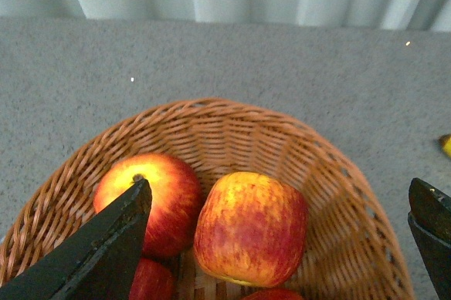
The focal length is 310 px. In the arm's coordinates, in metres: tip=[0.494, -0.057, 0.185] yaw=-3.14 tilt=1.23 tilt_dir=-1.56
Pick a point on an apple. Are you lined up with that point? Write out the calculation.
Apple: pixel (252, 226)
Going straight down, the gripper lands at: (259, 261)
Gap right in the picture ≈ -0.004 m
Gap up in the picture ≈ 0.017 m
Picture right, in the arm's axes = (cos(yaw), sin(yaw)) = (cos(-3.14), sin(-3.14)) = (-1.000, -0.002)
Picture up, in the arm's axes = (-sin(yaw), cos(yaw)) = (0.002, -1.000)
Move = gap right · picture right + gap up · picture up = -0.004 · (-1.000, -0.002) + 0.017 · (0.002, -1.000) = (0.004, -0.017) m
Goal = tip + move = (0.494, -0.057) + (0.004, -0.017) = (0.498, -0.074) m
Length of the move = √(0.004² + (-0.017)²) = 0.017 m
Lined up (within 0.02 m)? 0.017 < 0.02, so yes
